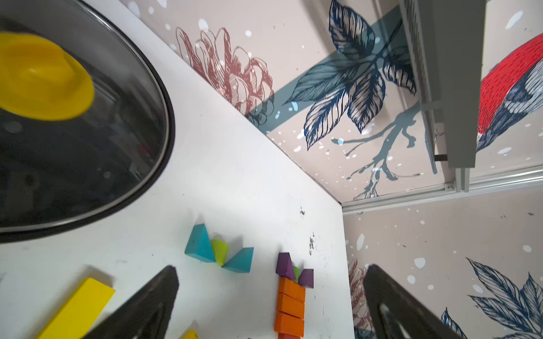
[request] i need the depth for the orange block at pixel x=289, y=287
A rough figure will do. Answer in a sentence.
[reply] I'd say 17 inches.
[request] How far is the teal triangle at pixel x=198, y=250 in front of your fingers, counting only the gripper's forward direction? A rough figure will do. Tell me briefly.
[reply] Close to 5 inches.
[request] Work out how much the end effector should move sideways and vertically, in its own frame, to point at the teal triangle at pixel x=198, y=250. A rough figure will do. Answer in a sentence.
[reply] It's 4 inches left and 5 inches down.
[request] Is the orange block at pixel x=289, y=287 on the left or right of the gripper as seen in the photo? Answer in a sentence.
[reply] The answer is right.
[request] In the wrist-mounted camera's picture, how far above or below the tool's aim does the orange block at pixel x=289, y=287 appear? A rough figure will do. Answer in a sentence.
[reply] Offset is 13 inches down.
